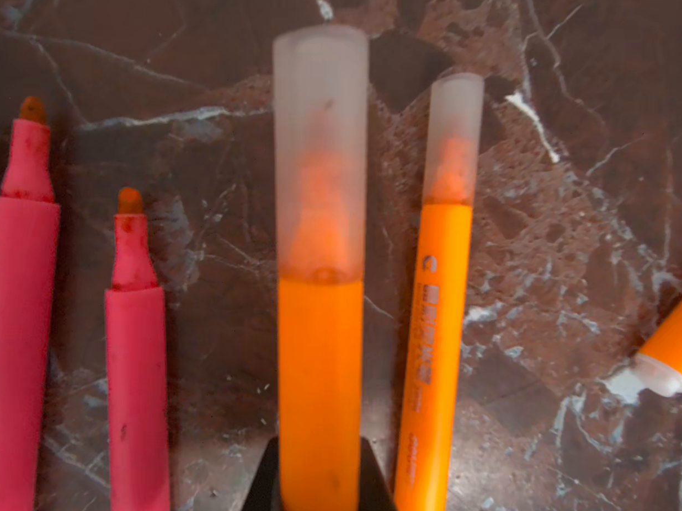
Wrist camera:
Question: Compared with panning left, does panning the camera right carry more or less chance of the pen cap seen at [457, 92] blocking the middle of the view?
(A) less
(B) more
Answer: (B) more

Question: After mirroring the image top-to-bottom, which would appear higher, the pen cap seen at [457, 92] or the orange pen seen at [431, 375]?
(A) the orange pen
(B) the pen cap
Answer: (A) the orange pen

